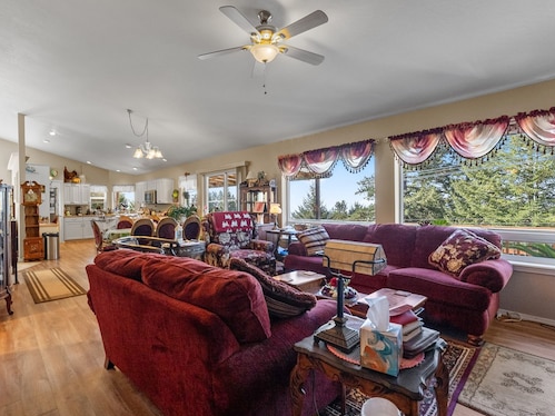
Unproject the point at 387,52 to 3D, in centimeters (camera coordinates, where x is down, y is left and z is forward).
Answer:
(-158, -109, 306)

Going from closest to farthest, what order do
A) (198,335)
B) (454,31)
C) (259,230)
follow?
(198,335), (454,31), (259,230)

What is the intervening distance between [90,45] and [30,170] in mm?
5603

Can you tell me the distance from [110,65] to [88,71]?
1.75ft

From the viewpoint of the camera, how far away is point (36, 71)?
399 centimetres

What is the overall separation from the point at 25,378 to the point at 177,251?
2033mm

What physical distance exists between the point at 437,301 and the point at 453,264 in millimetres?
466

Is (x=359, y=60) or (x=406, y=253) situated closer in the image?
(x=359, y=60)

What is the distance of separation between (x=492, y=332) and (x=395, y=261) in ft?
3.63

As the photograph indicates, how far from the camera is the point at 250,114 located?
4923 millimetres

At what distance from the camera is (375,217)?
4759 millimetres

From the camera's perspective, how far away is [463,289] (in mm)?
2862

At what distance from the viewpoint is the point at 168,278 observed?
1484 millimetres

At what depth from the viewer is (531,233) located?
3629mm

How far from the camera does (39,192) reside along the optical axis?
587cm

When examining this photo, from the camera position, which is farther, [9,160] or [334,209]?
[9,160]

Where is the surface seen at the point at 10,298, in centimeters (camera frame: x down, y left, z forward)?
(107, 315, 312)

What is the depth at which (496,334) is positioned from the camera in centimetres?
308

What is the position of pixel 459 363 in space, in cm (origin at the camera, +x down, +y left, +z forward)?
(122, -142, 250)

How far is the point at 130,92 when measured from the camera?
177 inches

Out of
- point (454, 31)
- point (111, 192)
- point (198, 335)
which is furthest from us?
point (111, 192)

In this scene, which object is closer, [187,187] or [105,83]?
[105,83]

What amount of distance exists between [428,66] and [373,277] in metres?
2.38
